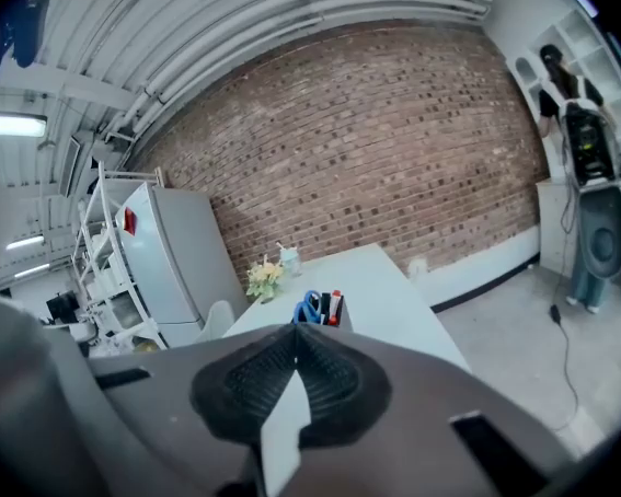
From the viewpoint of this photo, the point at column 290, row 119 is 1002 mm away.
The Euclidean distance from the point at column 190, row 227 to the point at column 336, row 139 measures 1160 mm.
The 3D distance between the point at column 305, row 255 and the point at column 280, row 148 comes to 816 mm.
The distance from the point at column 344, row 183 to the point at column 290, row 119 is 620 mm.
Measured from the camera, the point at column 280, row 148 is 1064 mm away.
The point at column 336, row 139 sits 1005 mm from the camera.
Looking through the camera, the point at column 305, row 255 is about 1232 mm away.
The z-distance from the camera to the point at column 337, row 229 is 1153 mm.
